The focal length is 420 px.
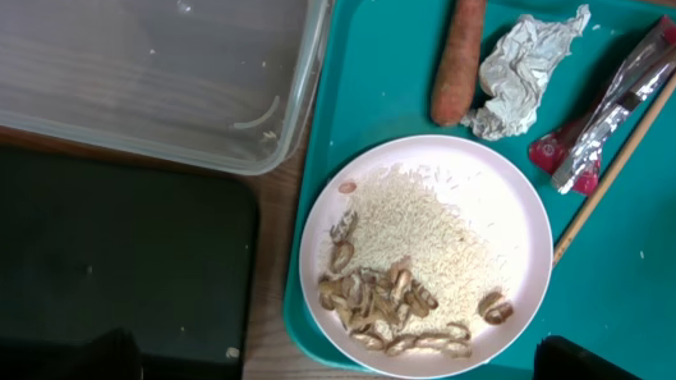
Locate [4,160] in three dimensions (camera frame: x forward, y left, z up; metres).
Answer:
(0.303, 0.245, 0.022)

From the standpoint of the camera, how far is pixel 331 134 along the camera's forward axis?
30.7 centimetres

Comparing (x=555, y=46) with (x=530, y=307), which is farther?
(x=530, y=307)

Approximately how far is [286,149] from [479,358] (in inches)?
9.06

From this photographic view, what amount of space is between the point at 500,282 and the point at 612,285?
0.316 feet

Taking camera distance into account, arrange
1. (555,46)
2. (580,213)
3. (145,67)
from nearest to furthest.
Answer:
(555,46) → (145,67) → (580,213)

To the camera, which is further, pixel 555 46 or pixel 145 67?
pixel 145 67

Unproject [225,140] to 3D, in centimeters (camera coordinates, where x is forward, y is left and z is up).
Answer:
(30.4, 8.2, 3.6)

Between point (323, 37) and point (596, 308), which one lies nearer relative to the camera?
point (323, 37)

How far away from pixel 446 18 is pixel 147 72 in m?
0.216

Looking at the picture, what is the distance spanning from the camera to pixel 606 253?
326mm

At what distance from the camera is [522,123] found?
0.912 ft

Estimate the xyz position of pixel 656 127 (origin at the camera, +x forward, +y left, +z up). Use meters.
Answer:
(0.313, -0.241, 0.047)

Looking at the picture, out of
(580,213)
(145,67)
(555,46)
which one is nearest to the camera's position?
(555,46)

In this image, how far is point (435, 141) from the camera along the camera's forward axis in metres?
0.292

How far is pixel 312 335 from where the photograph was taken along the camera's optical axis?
0.325 meters

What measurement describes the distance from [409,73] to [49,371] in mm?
279

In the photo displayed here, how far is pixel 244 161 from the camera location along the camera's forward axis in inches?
8.56

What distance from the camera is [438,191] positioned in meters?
0.309

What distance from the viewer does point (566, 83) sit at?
12.07 inches

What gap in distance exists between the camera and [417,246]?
31.1 cm

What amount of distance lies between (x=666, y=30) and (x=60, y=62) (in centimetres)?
41.9

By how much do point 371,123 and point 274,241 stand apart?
0.380 feet
